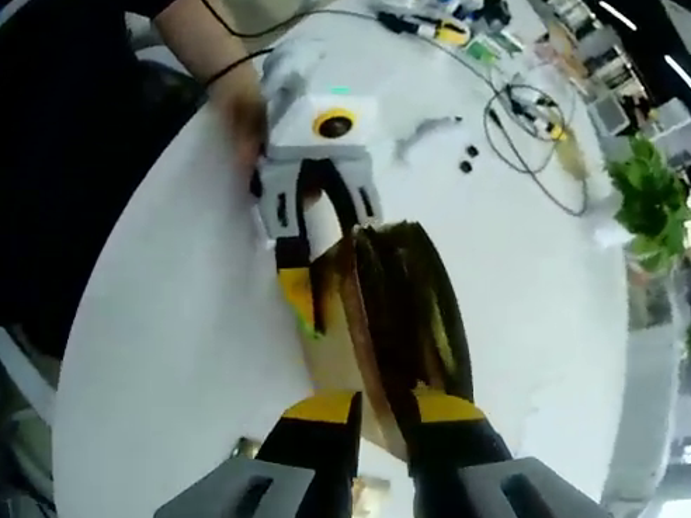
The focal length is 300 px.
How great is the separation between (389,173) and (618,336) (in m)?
0.86

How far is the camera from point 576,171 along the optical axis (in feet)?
2.14

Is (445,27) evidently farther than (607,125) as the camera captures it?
No

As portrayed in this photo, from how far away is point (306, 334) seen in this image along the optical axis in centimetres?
24.3

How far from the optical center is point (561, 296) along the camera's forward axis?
0.46 meters

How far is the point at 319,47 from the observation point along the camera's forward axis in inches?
6.58

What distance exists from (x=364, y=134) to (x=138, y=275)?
0.22 m

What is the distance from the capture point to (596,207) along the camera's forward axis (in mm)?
615

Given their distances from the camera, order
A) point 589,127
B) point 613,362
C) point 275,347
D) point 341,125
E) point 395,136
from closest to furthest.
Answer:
1. point 341,125
2. point 275,347
3. point 395,136
4. point 613,362
5. point 589,127

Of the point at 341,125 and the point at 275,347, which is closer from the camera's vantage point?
the point at 341,125

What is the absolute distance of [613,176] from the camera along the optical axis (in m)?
0.50

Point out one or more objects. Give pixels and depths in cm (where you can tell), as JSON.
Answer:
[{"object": "plant", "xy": [649, 201]}, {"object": "table", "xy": [186, 343], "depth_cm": 22.4}, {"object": "box", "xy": [395, 313], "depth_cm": 12.8}]

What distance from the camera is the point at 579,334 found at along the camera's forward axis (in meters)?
0.47

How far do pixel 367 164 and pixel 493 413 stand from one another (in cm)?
35.6

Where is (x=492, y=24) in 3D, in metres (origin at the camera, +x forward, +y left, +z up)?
(0.562, -0.386, 0.660)

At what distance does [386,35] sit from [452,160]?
293mm

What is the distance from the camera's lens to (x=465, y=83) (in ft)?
1.66

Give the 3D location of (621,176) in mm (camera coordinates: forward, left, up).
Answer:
(463, -652, 201)
